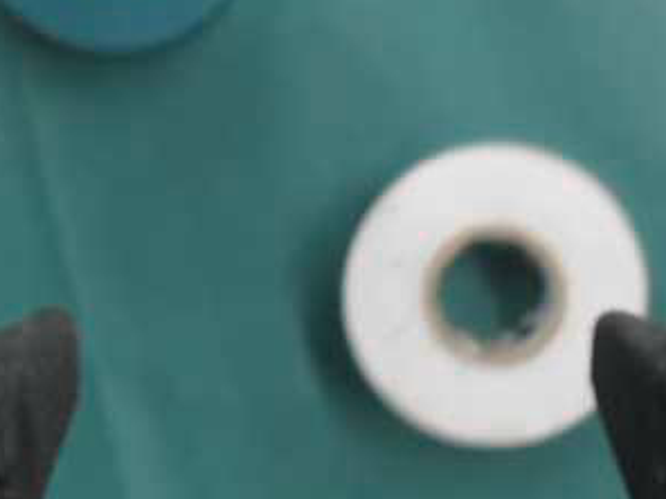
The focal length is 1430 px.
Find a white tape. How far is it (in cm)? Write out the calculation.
Location: (518, 392)
Opposite edges: (421, 427), (559, 157)
Size in the image = √((559 − 421)² + (427 − 157)²) = 303 px
Real size ≈ 7.8 cm
Depth = focal length × real size ÷ size in the image = 1430 × 7.8 ÷ 303 = 36.8 cm
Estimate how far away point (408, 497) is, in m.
0.385
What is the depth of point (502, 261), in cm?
38.5
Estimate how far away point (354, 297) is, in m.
0.368
